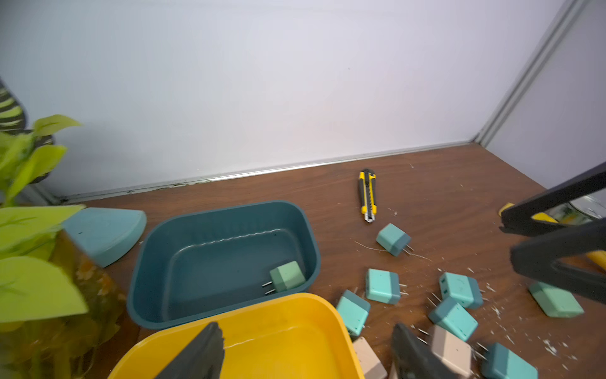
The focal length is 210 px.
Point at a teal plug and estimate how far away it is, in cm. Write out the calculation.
Location: (352, 307)
Opposite edges: (337, 306), (365, 320)
Apparent size = sqrt((365 - 337)^2 + (320 - 306)^2) = 31 px
Actual size: about 4.1 cm
Depth = focal length * actual size / apparent size = 210 * 4.1 / 31 = 27.8 cm
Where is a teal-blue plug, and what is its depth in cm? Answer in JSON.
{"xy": [449, 316], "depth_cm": 29.5}
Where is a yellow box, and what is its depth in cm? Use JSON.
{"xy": [287, 337], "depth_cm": 28.9}
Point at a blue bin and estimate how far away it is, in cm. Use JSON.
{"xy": [209, 255], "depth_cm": 36.8}
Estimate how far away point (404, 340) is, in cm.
8.0
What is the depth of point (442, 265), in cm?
38.0
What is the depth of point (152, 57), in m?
0.360
